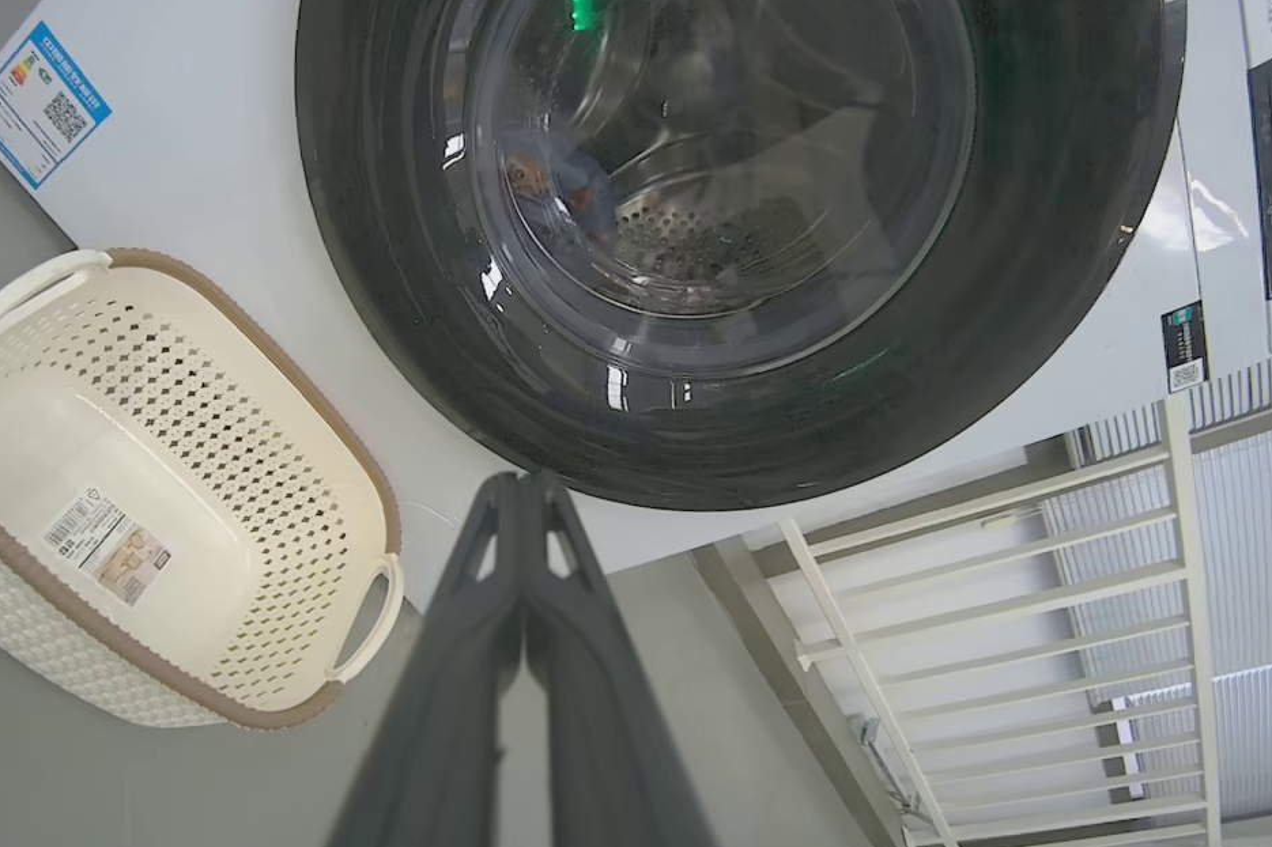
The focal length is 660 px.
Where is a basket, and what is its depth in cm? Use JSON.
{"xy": [215, 443], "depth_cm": 51.9}
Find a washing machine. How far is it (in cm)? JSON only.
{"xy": [215, 170], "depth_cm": 44.8}
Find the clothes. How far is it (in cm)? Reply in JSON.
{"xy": [554, 184], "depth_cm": 45.0}
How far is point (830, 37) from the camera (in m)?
0.375
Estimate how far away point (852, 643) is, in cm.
175.7
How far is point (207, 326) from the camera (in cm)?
46.7
